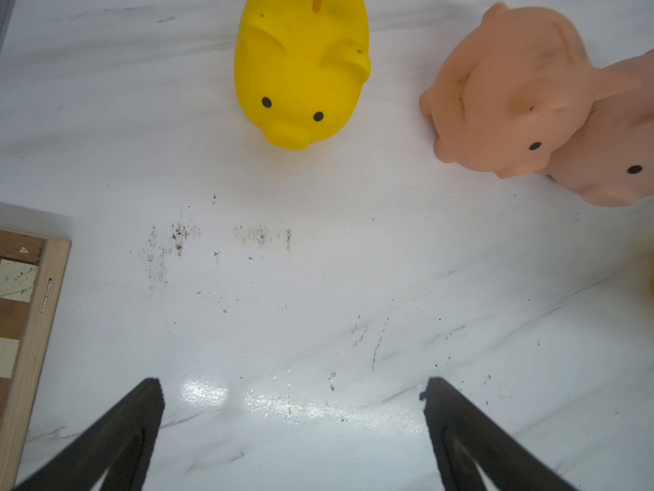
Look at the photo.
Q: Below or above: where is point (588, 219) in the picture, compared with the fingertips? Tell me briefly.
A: In the picture, point (588, 219) is above the fingertips.
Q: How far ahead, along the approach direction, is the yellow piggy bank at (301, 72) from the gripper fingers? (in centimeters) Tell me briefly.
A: Approx. 13.3cm.
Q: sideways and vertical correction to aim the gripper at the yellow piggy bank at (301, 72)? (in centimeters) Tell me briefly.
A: Adjust 0.4cm to the right and 9.8cm up.
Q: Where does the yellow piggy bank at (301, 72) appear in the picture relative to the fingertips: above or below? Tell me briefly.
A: The yellow piggy bank at (301, 72) appears above the fingertips in the picture.
